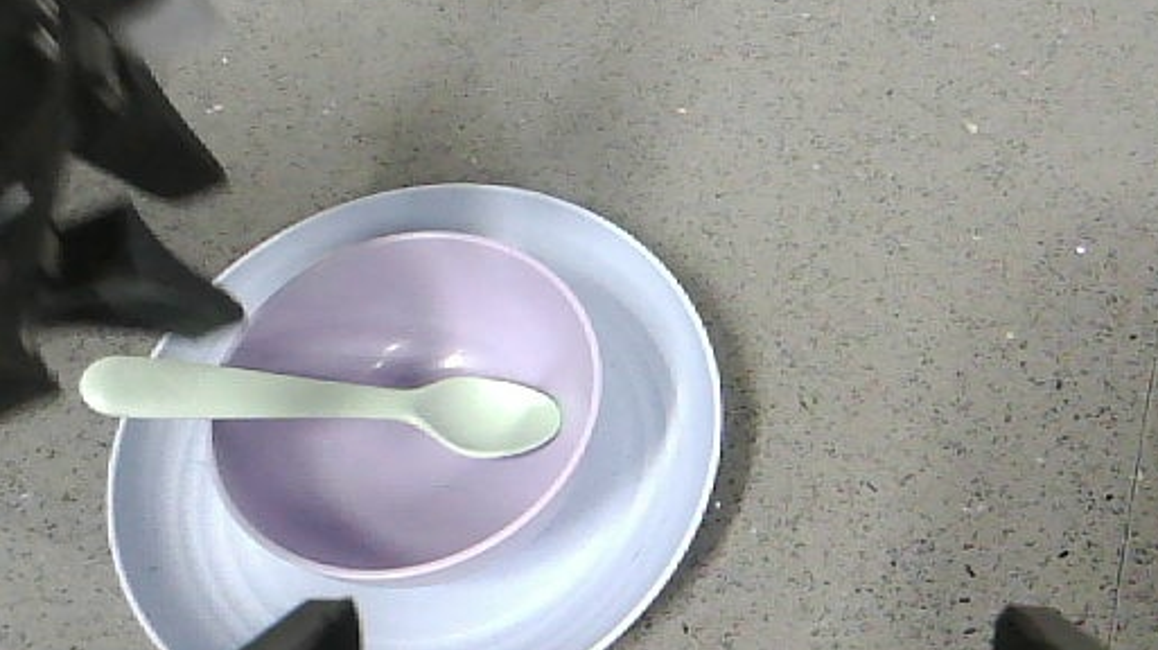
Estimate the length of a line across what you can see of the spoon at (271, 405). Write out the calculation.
True size: about 15.5 cm
Opposite edges: (81, 394), (561, 422)
Apparent size = sqrt((561 - 81)^2 + (422 - 394)^2) = 481 px
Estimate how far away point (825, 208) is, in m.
0.472
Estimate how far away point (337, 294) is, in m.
0.409
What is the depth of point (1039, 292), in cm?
44.3
